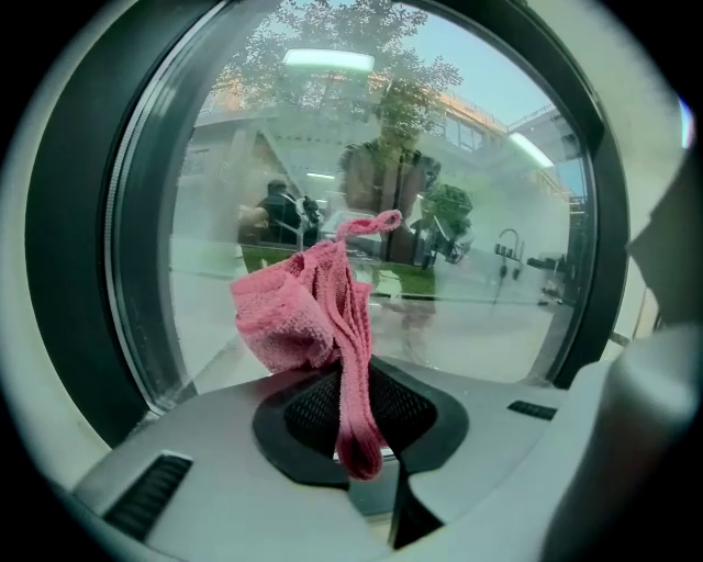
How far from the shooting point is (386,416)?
0.072 meters
